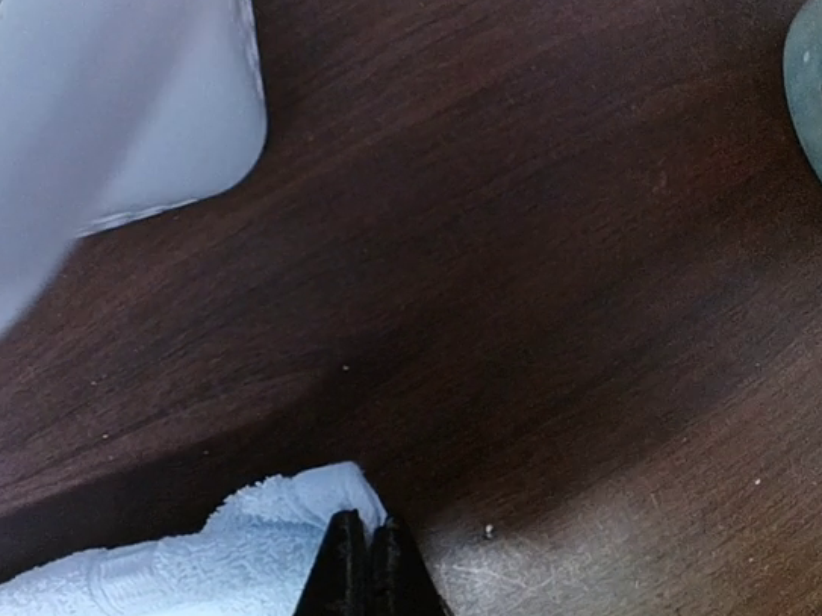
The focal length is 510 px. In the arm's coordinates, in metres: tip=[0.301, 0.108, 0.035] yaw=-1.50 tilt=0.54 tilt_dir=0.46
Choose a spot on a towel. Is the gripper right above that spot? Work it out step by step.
Towel: pixel (238, 572)
Spot straight below the gripper: (394, 487)
Gap right in the image ≈ -0.036 m
Gap up in the image ≈ -0.021 m
Image right, in the arm's axes = (cos(yaw), sin(yaw)) = (cos(-1.50), sin(-1.50)) = (0.071, -0.997)
Image up, in the arm's axes = (-sin(yaw), cos(yaw)) = (0.997, 0.071)
Move = gap right × image right + gap up × image up = -0.036 × (0.071, -0.997) + (-0.021) × (0.997, 0.071) = (-0.023, 0.034) m
Goal = tip + move = (0.301, 0.108) + (-0.023, 0.034) = (0.278, 0.142) m
Distance to move = √((-0.023)² + 0.034²) = 0.041 m
Lined up (within 0.02 m)? 0.041 ≥ 0.02, so no
